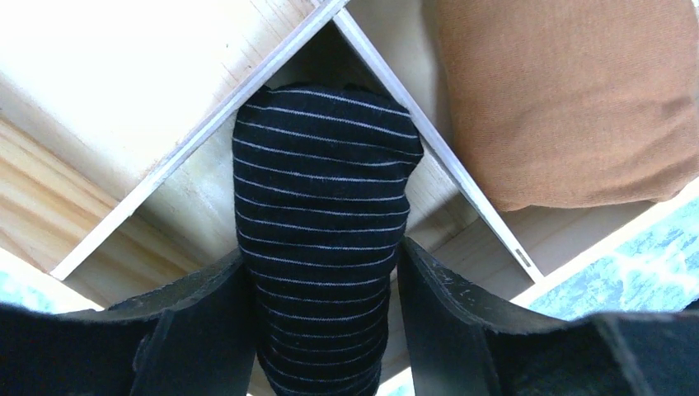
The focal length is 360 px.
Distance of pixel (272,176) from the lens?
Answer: roughly 0.094 metres
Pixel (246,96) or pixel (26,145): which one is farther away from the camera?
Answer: pixel (26,145)
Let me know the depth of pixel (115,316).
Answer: roughly 0.062 metres
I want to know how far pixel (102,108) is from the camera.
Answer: roughly 0.126 metres
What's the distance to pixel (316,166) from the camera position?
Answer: roughly 0.092 metres
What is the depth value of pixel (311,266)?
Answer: roughly 0.100 metres
